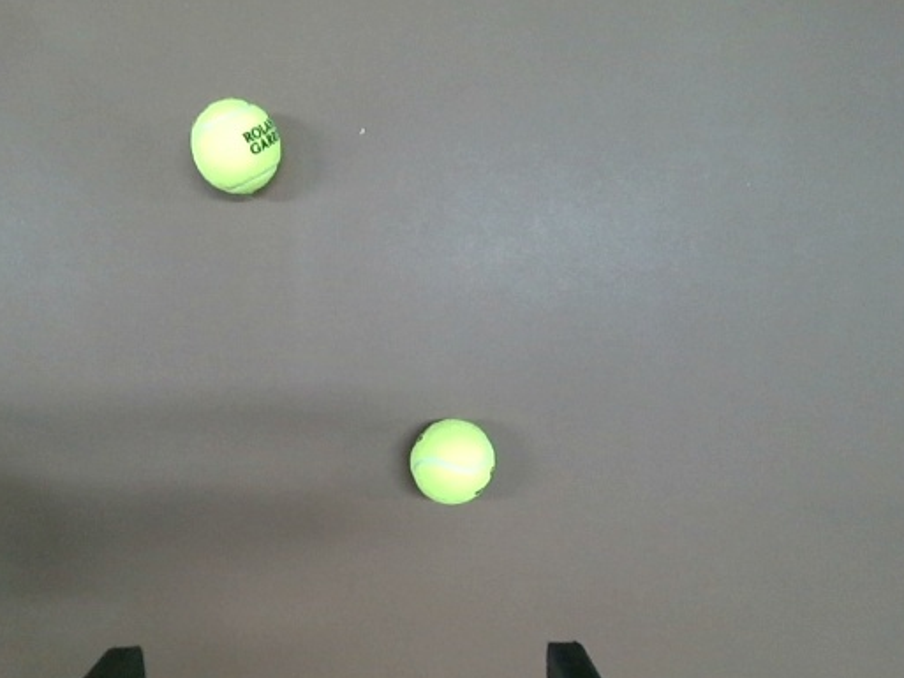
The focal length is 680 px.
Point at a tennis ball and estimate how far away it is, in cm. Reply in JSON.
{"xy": [237, 145], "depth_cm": 49.9}
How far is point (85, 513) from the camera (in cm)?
60.7
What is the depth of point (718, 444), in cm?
57.8
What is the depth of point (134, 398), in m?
0.59
